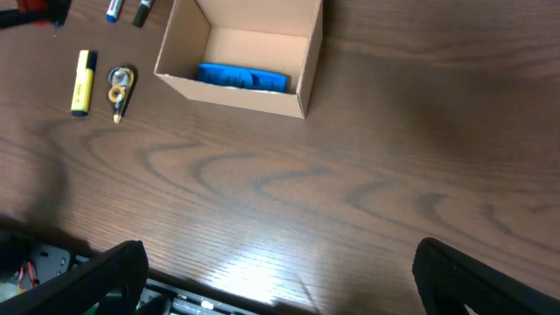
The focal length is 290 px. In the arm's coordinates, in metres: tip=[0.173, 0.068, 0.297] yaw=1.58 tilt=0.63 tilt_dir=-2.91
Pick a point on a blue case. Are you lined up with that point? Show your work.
Blue case: pixel (220, 74)
Spot straight below the gripper: (314, 221)
Offset right in the image: about -0.133 m
Offset up in the image: about 0.212 m
Image right, in the arm's axes = (cos(yaw), sin(yaw)) = (cos(1.58), sin(1.58)) = (-0.009, 1.000)
Image up, in the arm's axes = (-sin(yaw), cos(yaw)) = (-1.000, -0.009)
Move = offset right * image right + offset up * image up = -0.133 * (-0.009, 1.000) + 0.212 * (-1.000, -0.009) = (-0.211, -0.135) m
Goal = tip + move = (0.173, 0.068) + (-0.211, -0.135) = (-0.038, -0.067) m
Length of the move = sqrt((-0.211)^2 + (-0.135)^2) = 0.250 m
Lined up (within 0.02 m)? 0.250 >= 0.02, so no
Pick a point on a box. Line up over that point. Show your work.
Box: pixel (255, 34)
Spot straight below the gripper: (314, 221)
Offset right in the image: about -0.087 m
Offset up in the image: about 0.291 m
Image right, in the arm's axes = (cos(yaw), sin(yaw)) = (cos(1.58), sin(1.58)) = (-0.009, 1.000)
Image up, in the arm's axes = (-sin(yaw), cos(yaw)) = (-1.000, -0.009)
Move = offset right * image right + offset up * image up = -0.087 * (-0.009, 1.000) + 0.291 * (-1.000, -0.009) = (-0.290, -0.090) m
Goal = tip + move = (0.173, 0.068) + (-0.290, -0.090) = (-0.117, -0.022) m
Length of the move = sqrt((-0.290)^2 + (-0.090)^2) = 0.304 m
Lined up to begin with (within 0.02 m)? 0.304 >= 0.02, so no
